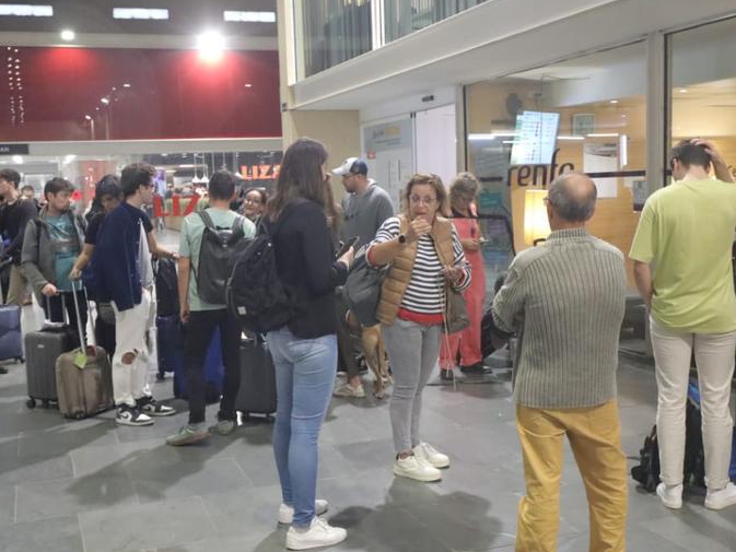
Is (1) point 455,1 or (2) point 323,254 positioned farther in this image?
(1) point 455,1

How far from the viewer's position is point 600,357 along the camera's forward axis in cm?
299

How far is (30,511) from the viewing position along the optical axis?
4.24 meters

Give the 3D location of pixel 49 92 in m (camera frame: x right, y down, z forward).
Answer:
(-6.87, -3.96, 17.89)

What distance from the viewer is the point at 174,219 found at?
1333 centimetres

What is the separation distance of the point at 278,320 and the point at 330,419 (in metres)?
2.50

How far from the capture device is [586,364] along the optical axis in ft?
9.77

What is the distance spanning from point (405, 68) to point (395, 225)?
16.7 ft

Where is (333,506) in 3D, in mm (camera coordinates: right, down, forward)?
(-178, 1160, 4199)

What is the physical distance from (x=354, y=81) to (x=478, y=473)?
22.3 feet

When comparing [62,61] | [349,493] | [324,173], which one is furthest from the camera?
[62,61]

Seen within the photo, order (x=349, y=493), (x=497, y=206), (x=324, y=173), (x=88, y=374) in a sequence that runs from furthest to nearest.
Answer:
(x=497, y=206) → (x=88, y=374) → (x=349, y=493) → (x=324, y=173)

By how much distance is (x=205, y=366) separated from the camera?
17.9ft

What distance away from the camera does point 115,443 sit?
17.7ft

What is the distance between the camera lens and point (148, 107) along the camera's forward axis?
18566 mm

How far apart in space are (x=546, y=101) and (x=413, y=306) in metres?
4.98

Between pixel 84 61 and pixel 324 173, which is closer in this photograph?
pixel 324 173

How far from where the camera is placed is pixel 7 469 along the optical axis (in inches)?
194

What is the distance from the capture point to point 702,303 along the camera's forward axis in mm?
3902

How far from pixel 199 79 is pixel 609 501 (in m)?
17.3

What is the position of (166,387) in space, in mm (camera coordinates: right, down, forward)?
(-1689, 935, 6956)

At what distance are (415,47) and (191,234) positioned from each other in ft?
14.8
